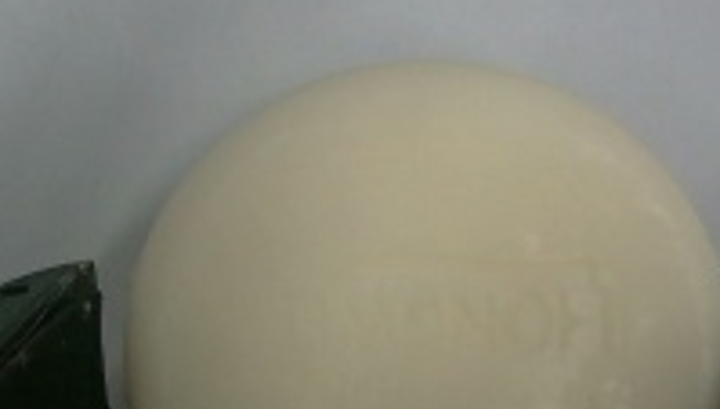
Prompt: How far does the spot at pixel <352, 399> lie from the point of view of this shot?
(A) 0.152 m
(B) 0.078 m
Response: B

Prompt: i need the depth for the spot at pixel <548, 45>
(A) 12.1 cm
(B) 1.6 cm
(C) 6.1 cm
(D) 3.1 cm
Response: A

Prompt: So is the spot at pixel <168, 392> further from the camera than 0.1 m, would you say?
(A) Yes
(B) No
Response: B

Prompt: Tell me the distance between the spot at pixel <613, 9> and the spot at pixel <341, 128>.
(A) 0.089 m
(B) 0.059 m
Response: B

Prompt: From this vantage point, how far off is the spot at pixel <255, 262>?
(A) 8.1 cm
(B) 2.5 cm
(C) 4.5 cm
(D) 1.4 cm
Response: A

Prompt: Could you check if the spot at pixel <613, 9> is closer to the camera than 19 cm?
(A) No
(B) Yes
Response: B

